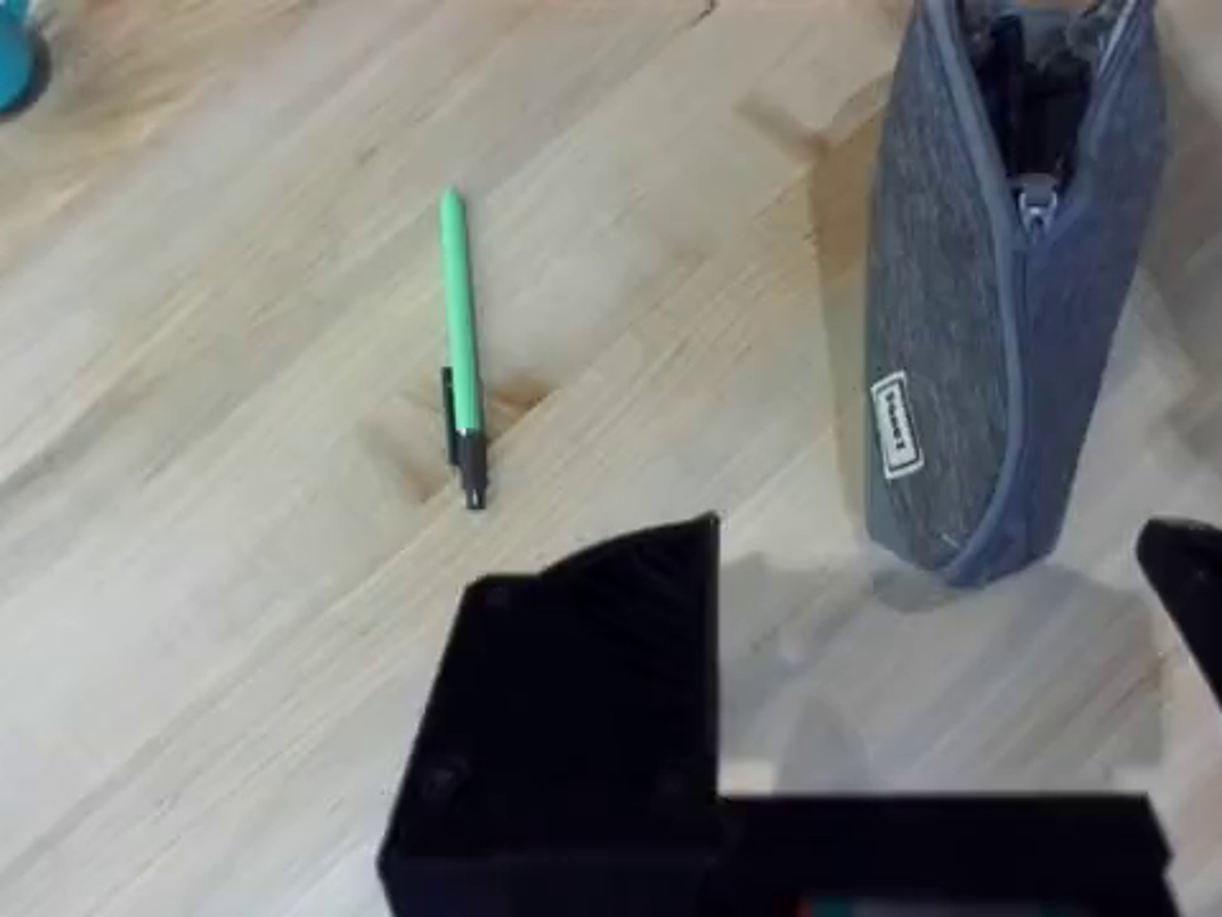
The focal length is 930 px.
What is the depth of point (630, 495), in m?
0.389
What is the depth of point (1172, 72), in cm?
40.7
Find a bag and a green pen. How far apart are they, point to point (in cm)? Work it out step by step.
Bag: pixel (1011, 334), depth ≈ 29.6 cm
Green pen: pixel (456, 334), depth ≈ 40.0 cm
Difference across the image ≈ 20.8 cm
Depth difference = 40.0 - 29.6 = 10.4 cm
Straight-line distance = √(difference across the image² + depth difference²) = √(20.8² + 10.4²) = 23.3 cm
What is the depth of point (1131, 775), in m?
0.355
